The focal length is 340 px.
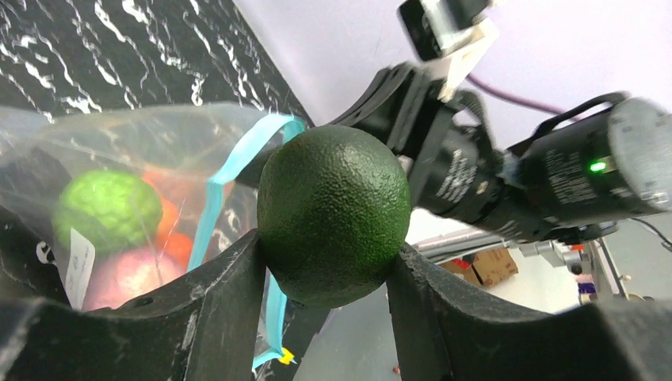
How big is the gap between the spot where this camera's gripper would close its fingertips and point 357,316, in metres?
0.563

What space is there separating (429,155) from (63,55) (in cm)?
43.6

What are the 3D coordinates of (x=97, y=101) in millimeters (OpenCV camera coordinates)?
(-277, -110, 403)

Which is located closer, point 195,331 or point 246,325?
point 195,331

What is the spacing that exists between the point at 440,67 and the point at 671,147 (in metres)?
0.118

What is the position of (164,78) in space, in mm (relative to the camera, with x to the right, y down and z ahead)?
(-238, -166, 489)

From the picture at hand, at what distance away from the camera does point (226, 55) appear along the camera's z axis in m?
0.603

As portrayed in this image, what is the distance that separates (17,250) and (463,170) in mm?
383

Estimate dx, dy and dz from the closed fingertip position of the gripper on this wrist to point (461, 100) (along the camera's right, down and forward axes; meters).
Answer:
(0.076, -0.071, 0.041)

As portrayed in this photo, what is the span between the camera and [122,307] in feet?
0.215

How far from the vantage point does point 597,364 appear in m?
0.034

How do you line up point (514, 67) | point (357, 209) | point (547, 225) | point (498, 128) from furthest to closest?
point (498, 128), point (514, 67), point (547, 225), point (357, 209)

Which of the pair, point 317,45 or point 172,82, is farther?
point 317,45

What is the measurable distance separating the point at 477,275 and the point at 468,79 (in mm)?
2752

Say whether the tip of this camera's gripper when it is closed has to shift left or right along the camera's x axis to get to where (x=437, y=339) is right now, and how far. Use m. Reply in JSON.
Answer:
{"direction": "right", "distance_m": 0.025}

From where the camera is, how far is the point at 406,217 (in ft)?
0.389

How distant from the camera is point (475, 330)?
0.179 ft

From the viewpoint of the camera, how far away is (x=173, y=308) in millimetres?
65

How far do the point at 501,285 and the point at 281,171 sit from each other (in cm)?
324.0

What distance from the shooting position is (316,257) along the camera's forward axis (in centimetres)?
11.1

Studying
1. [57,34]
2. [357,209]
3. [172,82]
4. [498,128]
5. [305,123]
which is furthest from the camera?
[305,123]

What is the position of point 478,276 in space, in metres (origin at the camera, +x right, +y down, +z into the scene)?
(1.313, 0.732, 3.017)

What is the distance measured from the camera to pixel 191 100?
0.513 m

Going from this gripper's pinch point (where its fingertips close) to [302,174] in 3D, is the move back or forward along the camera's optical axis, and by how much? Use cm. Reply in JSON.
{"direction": "back", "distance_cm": 4.1}

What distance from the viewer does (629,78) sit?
545mm

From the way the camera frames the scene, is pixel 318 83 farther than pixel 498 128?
Yes
